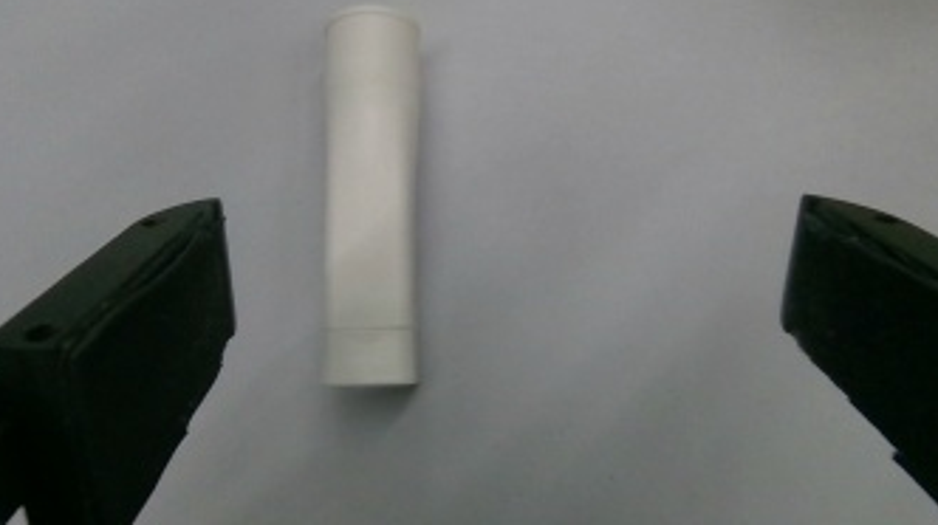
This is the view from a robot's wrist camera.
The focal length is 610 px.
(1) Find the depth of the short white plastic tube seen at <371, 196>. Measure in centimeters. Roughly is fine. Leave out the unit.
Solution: 14
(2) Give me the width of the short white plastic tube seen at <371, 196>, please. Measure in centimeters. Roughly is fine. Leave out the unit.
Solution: 2
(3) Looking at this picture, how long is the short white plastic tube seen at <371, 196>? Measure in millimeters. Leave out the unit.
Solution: 87
